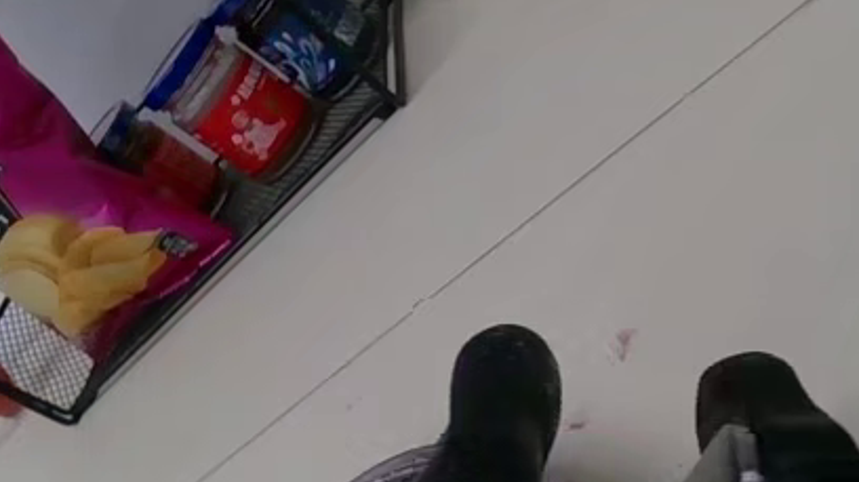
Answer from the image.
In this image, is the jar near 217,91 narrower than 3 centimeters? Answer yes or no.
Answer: No
